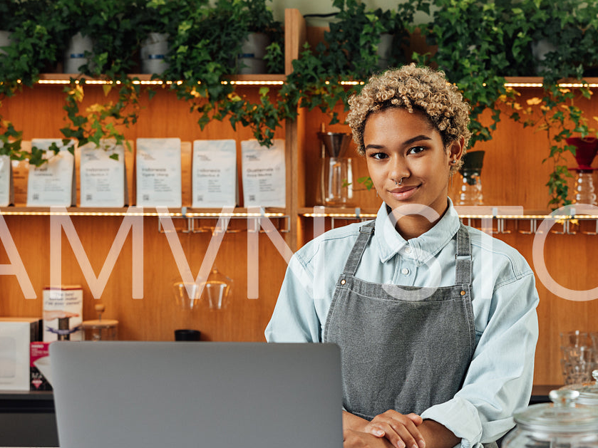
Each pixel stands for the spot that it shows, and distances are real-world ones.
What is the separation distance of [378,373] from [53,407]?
188cm

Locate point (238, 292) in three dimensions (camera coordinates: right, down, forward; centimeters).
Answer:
(-25, 28, 341)

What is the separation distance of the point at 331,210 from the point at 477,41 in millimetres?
821

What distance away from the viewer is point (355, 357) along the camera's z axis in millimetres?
1790

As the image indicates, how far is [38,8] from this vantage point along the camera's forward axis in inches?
128

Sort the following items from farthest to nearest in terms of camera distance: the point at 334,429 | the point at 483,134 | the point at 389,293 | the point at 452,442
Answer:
the point at 483,134 → the point at 389,293 → the point at 452,442 → the point at 334,429

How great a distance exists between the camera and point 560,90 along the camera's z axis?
3025 mm

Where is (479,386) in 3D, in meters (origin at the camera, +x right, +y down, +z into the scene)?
(0.35, 0.32, 1.55)

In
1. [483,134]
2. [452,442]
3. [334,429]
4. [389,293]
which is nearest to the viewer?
[334,429]

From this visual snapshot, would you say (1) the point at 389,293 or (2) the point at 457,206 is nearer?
(1) the point at 389,293

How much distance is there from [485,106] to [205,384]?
6.91ft

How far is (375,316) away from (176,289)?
5.43 feet

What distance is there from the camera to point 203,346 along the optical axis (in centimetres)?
105

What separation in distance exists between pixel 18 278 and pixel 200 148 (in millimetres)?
965

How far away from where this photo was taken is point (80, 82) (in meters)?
3.20

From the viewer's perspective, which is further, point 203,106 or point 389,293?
point 203,106

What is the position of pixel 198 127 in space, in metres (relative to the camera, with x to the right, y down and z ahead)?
(-0.40, -0.39, 3.40)

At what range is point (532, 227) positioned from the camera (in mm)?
3214

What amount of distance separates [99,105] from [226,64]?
0.58 m

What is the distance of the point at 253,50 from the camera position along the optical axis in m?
3.13

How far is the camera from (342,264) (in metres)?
1.87

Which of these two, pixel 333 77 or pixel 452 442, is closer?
pixel 452 442
